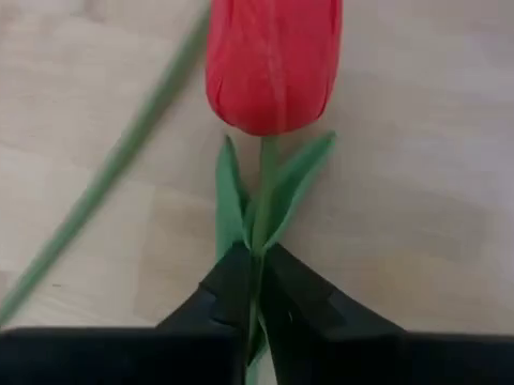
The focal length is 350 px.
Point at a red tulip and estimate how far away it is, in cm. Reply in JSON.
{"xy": [274, 36], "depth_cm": 7.7}
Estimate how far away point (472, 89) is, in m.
0.099
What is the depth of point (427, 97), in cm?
10.1
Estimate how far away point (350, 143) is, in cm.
10.6
